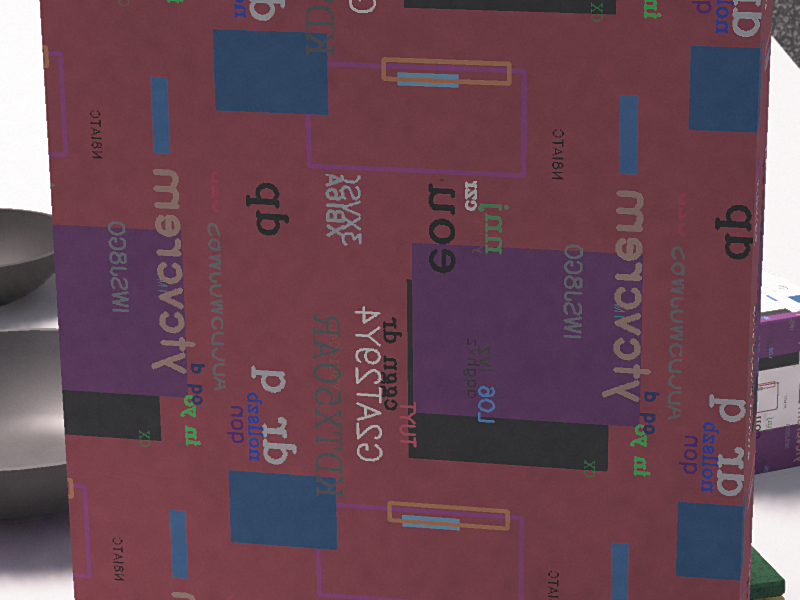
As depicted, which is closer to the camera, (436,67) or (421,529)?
(436,67)

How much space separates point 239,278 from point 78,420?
2.98 inches

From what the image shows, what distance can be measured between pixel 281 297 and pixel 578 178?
102 millimetres

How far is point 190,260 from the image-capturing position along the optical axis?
0.77m

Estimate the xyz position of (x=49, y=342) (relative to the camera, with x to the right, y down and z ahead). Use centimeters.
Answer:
(-16.1, 2.0, 112.7)

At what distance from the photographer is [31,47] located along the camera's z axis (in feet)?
6.11

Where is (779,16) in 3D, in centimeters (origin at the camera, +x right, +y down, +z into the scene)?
(78.3, -58.5, 506.3)

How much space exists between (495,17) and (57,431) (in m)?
0.45

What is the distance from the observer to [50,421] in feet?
3.64

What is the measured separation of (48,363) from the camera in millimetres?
1125

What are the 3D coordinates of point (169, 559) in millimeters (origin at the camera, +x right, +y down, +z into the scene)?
(-75, 85, 803)

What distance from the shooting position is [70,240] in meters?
0.77

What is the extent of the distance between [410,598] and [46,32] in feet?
0.70

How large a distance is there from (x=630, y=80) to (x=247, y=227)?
12.9 centimetres

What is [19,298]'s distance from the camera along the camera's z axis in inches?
50.65

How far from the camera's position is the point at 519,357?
75.6 centimetres

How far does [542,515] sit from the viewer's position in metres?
0.77

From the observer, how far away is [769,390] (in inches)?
41.39

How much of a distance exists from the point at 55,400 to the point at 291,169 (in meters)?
0.40
